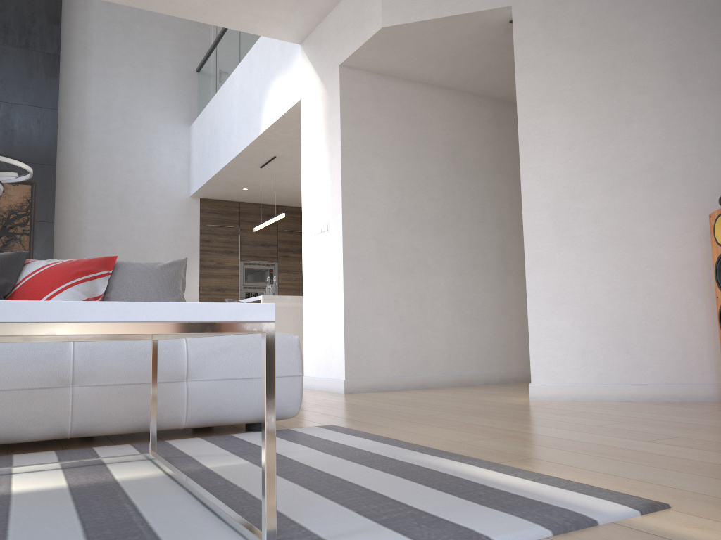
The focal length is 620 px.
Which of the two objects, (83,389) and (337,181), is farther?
(337,181)

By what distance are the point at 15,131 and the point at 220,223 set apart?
9.31ft

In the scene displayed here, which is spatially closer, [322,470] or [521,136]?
[322,470]

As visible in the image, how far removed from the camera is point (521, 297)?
17.9 ft

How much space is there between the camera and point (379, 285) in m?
4.77

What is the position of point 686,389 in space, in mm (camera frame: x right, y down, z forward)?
(1818, 666, 3486)

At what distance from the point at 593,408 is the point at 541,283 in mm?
848

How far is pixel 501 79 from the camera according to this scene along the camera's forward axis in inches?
202

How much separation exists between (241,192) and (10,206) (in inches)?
113

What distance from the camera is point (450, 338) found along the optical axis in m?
5.04

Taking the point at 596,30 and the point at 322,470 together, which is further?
the point at 596,30

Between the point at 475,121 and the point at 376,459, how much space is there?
13.4ft

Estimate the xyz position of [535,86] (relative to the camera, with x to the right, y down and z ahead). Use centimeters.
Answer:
(110, -115, 392)

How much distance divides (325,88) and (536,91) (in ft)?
5.93

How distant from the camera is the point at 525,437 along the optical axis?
235cm

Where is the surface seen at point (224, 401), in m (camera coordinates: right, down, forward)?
(-0.55, 0.53, 2.52)

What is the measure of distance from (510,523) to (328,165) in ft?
13.0

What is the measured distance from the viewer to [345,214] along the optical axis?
4.70 m

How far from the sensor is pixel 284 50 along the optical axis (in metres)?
5.87

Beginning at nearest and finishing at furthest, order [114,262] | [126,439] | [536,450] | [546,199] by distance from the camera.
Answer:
1. [536,450]
2. [126,439]
3. [114,262]
4. [546,199]

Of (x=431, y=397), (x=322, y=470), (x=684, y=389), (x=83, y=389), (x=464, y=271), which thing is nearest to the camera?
(x=322, y=470)

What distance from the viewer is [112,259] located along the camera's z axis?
124 inches

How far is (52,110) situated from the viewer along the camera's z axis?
7950 millimetres
